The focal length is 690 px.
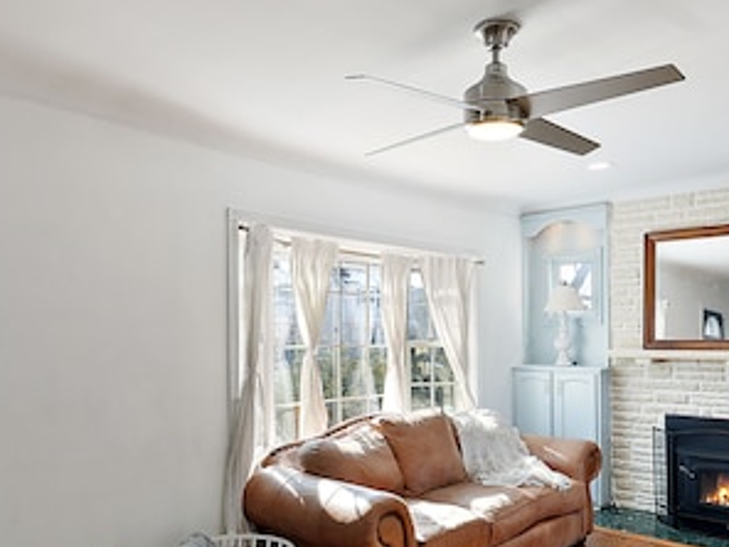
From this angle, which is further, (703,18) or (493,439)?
(493,439)

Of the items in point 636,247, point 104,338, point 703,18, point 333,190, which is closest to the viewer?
point 703,18

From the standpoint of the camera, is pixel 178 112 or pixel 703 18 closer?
pixel 703 18

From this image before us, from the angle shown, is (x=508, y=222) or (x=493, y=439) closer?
(x=493, y=439)

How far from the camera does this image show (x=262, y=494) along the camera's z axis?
135 inches

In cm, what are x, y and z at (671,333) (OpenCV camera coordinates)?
(226, 46, 503)

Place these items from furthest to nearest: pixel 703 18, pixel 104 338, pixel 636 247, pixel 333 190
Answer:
pixel 636 247, pixel 333 190, pixel 104 338, pixel 703 18

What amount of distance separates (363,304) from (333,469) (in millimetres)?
1409

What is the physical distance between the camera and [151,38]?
256 cm

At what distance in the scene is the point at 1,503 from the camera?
2795 millimetres

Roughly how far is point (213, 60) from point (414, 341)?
2777 mm

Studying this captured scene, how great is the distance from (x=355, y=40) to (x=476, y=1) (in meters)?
0.48

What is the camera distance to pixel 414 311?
504cm

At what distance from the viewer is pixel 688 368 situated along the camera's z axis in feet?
16.3

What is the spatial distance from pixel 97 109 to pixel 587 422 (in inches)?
158

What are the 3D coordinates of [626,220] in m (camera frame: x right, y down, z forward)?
(2.01, -0.38, 5.33)

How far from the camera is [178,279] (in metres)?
3.51

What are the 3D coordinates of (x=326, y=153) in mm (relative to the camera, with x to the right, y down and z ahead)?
(-212, -652, 3971)

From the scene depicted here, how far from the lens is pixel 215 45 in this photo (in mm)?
2622

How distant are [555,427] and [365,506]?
9.37 ft

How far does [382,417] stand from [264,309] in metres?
1.02

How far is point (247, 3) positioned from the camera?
2315mm

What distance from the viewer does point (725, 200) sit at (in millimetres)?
4890
